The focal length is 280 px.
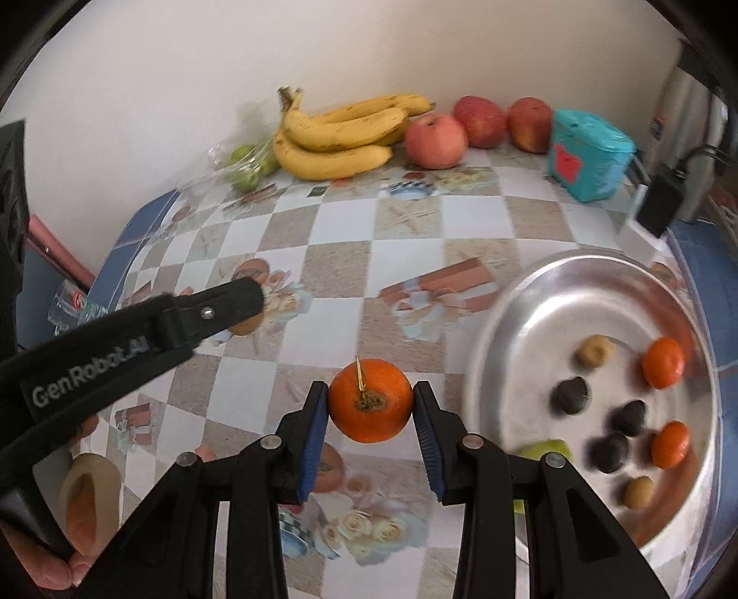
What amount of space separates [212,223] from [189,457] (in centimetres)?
37.8

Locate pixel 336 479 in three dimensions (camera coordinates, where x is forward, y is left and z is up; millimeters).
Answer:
(171, 21, -111)

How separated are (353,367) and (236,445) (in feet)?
0.513

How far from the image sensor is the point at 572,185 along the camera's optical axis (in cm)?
22.5

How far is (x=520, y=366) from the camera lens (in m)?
0.175

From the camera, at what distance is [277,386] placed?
0.215 metres

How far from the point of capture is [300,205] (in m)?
0.313

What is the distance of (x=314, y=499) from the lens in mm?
166

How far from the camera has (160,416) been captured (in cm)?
22.7

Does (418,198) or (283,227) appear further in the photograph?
(283,227)

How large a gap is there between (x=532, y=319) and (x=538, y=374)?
0.134ft

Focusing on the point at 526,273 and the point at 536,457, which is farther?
the point at 526,273

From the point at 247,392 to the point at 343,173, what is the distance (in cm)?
26.3

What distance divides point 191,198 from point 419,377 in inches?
20.80

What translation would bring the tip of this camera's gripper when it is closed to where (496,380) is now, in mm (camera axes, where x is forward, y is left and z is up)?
(38, -82, -5)

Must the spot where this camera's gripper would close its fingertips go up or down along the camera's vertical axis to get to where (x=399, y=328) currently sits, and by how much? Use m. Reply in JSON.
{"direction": "up", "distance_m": 0.028}

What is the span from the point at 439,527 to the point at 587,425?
12.3 centimetres

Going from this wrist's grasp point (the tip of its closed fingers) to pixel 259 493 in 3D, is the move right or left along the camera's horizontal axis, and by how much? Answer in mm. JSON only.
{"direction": "left", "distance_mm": 27}

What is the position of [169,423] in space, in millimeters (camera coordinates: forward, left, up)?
(220, 200, -108)

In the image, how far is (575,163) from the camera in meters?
0.201

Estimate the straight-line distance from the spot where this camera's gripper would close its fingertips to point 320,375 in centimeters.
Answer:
9.1

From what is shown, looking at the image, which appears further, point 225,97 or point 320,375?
point 225,97

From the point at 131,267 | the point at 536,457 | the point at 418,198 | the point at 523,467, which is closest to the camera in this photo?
the point at 523,467

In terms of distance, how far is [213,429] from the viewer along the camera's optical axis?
0.684 feet

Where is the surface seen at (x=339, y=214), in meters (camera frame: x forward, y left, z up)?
(0.286, 0.030, 0.109)

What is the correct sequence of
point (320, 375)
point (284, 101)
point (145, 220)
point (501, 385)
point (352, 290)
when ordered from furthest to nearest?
1. point (145, 220)
2. point (284, 101)
3. point (352, 290)
4. point (320, 375)
5. point (501, 385)

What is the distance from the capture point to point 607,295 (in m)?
0.170
